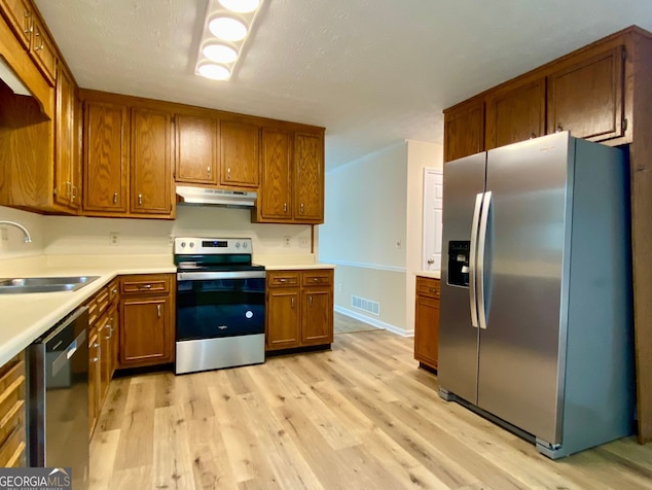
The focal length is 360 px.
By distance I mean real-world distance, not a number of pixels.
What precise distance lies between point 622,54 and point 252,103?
2.67 metres

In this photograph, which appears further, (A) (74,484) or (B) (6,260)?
(B) (6,260)

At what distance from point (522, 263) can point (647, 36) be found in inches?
59.3

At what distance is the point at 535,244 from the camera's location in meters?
2.03

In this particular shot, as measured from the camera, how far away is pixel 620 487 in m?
1.73

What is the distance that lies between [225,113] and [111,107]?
0.96m

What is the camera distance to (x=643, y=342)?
6.93ft

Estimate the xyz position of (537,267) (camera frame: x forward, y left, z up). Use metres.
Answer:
(2.02, -1.18, -0.12)

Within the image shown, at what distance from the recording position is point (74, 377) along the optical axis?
4.57ft

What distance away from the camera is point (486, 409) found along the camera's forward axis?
2.32m

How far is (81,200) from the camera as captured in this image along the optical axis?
3.07 m

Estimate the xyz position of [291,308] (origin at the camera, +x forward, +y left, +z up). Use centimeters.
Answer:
(360, 34, -63)

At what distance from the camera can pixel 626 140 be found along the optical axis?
2106 millimetres

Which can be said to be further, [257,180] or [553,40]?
[257,180]

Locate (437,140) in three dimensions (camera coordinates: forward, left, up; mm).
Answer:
(4387, -1347, 1260)

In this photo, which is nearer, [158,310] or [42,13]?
[42,13]

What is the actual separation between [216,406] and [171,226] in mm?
1857

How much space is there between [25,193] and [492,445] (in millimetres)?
3156

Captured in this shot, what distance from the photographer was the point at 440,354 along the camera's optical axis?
2.68 meters

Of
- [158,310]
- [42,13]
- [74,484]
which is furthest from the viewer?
[158,310]

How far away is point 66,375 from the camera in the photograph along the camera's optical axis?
129 centimetres

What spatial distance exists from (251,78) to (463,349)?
250 centimetres

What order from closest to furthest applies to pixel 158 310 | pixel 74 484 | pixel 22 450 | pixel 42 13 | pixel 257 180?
pixel 22 450 → pixel 74 484 → pixel 42 13 → pixel 158 310 → pixel 257 180
